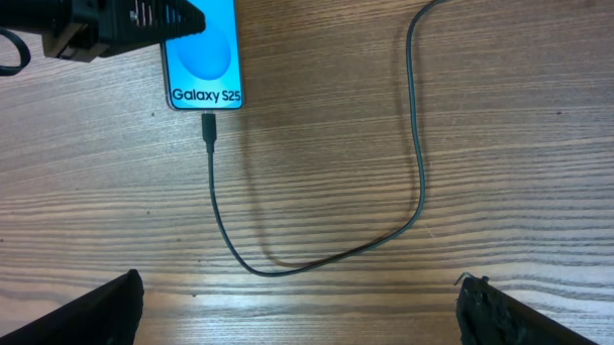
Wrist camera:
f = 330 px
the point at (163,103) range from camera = 12.6 in
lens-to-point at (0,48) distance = 13.6 in
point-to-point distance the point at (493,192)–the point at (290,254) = 7.5 in
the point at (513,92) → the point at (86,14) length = 12.0 in
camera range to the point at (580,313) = 11.1 in
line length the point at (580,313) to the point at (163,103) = 16.6 in
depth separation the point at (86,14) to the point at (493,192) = 4.0 in
